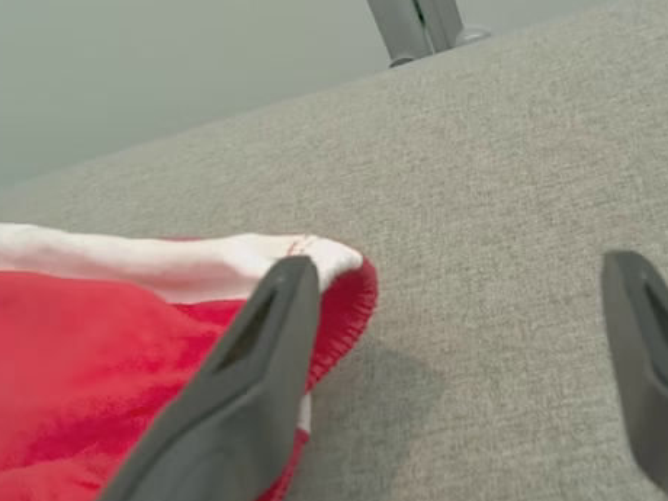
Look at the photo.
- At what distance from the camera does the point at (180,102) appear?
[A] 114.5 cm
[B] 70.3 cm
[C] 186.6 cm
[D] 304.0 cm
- B
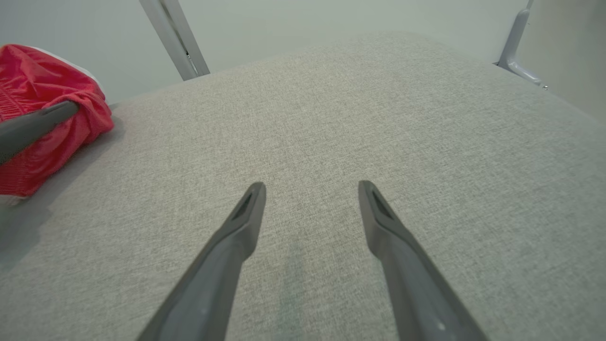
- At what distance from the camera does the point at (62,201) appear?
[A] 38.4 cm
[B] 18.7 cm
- B
